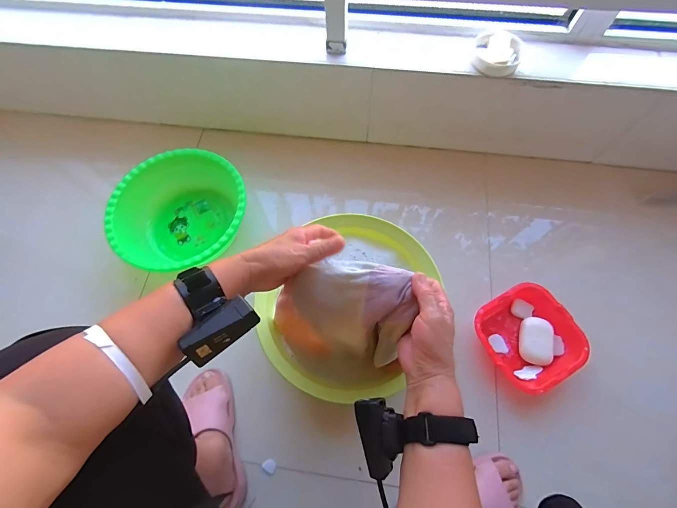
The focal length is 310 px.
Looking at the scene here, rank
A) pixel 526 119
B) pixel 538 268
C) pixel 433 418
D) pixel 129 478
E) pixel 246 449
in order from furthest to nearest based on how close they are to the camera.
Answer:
pixel 538 268 > pixel 526 119 > pixel 246 449 > pixel 129 478 > pixel 433 418

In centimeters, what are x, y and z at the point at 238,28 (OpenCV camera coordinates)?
(-26.8, -60.3, 83.3)

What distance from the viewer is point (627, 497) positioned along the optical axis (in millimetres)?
680

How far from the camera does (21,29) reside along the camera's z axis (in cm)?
85.8

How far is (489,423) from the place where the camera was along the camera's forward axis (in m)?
0.629

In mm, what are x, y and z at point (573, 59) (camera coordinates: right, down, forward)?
(513, -424, 681)

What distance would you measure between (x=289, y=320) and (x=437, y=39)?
2.267 ft

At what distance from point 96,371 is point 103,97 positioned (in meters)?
0.954

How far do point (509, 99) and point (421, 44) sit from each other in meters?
0.237

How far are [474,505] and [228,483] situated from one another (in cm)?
43.5

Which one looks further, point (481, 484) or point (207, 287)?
point (481, 484)

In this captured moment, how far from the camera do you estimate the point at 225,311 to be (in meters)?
0.295

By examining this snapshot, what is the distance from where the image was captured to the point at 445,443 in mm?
296

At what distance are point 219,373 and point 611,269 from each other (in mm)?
1368

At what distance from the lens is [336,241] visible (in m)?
0.368

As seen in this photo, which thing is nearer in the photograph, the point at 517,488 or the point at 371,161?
the point at 517,488

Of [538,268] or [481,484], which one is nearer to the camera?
[481,484]

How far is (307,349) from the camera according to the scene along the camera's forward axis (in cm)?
60.3

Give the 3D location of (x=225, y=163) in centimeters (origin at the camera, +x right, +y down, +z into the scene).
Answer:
(-26.9, -21.5, 74.4)

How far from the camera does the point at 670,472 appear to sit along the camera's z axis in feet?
2.100

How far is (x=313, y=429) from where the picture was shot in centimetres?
62.1

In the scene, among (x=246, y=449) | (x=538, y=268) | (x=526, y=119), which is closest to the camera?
(x=246, y=449)

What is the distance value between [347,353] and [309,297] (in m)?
0.196
